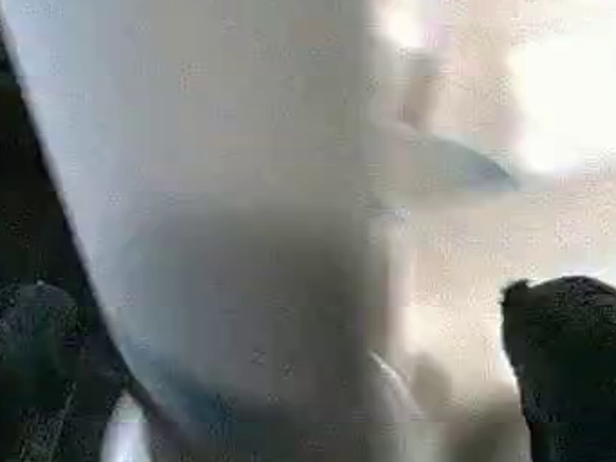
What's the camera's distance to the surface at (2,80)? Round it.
Approximately 34 cm.
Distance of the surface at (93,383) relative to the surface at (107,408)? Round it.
Straight line: 1 cm.
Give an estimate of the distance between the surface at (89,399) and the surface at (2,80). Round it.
Roughly 20 cm in a straight line.
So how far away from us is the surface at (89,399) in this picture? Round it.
It's roughly 21 cm from the lens.
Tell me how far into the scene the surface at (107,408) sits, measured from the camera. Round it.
21 cm.
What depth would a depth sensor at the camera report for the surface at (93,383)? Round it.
21 cm.
